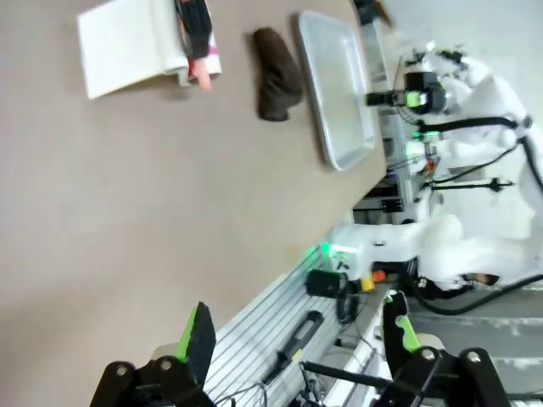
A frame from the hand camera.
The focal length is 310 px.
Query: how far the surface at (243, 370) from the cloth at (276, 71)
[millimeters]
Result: around 588 millimeters
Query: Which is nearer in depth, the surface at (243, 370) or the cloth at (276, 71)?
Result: the cloth at (276, 71)
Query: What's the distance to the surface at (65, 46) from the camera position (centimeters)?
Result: around 21.4 centimeters
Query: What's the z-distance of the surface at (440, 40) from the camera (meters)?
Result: around 2.557 meters
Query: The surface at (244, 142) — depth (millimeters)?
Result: around 416 millimeters
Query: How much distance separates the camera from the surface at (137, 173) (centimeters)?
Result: around 29.5 centimeters
